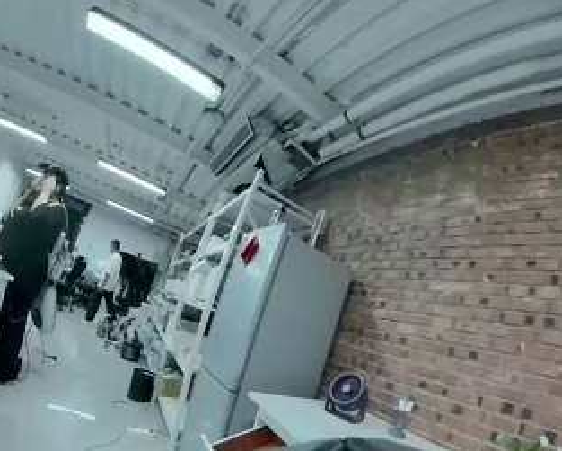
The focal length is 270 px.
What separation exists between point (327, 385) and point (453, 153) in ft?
5.215

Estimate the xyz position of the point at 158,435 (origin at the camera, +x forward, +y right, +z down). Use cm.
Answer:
(151.8, -95.1, 138.6)

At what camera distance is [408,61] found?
1.733 meters

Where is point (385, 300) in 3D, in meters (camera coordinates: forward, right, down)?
(1.337, 0.553, 0.388)

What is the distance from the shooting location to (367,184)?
6.661 ft

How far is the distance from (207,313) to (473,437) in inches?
60.75

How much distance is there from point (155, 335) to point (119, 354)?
0.854m

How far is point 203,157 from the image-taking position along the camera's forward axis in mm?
3706

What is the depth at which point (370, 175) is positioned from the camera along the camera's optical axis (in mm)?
2051

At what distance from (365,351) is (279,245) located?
0.716 m

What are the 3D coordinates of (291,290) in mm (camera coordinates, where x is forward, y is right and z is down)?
(1333, 48, 317)

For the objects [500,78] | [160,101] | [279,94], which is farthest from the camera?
[160,101]

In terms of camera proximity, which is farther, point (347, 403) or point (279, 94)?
point (279, 94)

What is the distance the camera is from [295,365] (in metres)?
1.273

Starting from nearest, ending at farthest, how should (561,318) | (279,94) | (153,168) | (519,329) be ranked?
1. (561,318)
2. (519,329)
3. (279,94)
4. (153,168)

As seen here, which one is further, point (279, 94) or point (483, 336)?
point (279, 94)

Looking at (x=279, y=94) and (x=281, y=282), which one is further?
(x=279, y=94)

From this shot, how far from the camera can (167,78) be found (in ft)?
9.021

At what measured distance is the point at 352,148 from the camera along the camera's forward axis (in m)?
2.126

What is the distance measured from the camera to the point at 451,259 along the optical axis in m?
1.134

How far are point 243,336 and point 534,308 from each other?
1.251 m

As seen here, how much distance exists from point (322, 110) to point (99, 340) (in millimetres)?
4089

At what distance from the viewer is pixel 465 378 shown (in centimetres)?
78.5
